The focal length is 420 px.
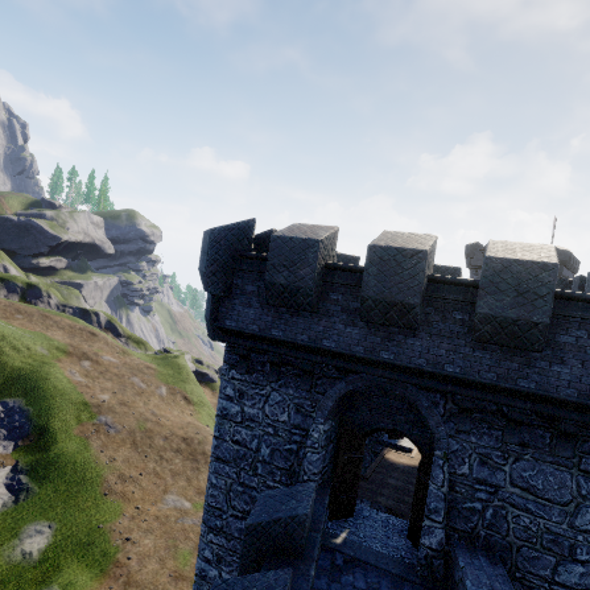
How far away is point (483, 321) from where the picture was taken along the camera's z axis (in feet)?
28.6

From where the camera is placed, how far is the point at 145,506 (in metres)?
27.5

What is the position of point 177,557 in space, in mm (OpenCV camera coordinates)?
(-6419, 14446, 23112)

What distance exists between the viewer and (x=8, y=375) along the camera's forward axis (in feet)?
120

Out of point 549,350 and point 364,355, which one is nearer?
point 549,350

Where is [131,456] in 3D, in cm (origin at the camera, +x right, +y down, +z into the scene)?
(-1215, 1206, 3157)

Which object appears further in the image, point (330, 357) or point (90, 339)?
point (90, 339)

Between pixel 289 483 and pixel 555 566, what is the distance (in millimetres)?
6326

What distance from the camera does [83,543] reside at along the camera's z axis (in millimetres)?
23843

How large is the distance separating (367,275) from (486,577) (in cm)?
674

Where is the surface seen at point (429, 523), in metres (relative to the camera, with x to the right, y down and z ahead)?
(3.16, 5.37, 9.74)

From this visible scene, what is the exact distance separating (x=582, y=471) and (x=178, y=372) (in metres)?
42.2

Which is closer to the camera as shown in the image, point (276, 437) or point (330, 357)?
point (330, 357)

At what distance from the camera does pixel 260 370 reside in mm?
11952

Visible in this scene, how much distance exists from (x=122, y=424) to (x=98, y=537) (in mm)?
11304

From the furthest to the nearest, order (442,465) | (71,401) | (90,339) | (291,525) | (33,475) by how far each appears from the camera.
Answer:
1. (90,339)
2. (71,401)
3. (33,475)
4. (442,465)
5. (291,525)

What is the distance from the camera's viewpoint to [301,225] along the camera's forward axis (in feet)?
38.0

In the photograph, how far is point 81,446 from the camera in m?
30.9

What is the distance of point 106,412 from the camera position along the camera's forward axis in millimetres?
35512

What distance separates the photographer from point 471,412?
946cm

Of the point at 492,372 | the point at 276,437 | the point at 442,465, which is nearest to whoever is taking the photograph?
the point at 492,372

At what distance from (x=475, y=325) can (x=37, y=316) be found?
2069 inches

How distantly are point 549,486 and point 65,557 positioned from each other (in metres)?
24.9
